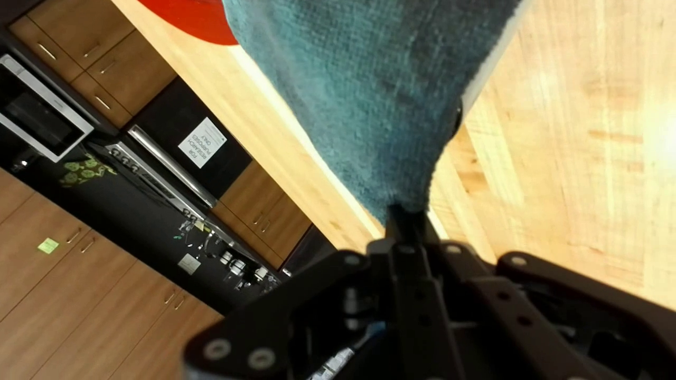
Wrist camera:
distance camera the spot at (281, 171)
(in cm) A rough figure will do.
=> 63 centimetres.
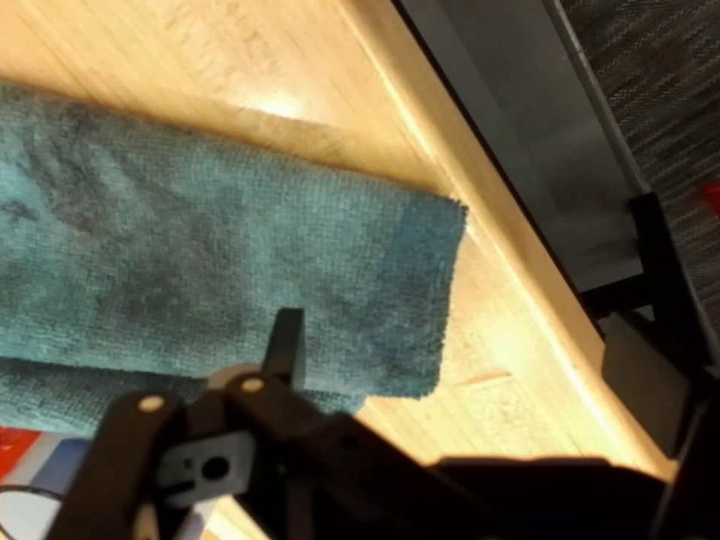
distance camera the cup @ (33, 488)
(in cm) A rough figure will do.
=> 18 centimetres.
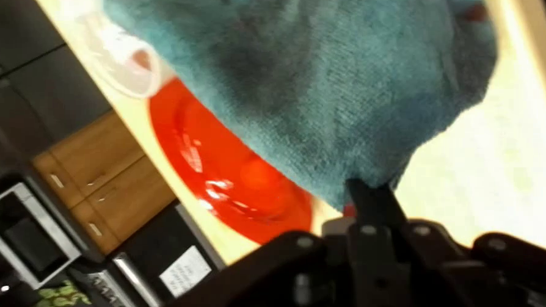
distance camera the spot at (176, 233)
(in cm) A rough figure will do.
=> 304 centimetres.
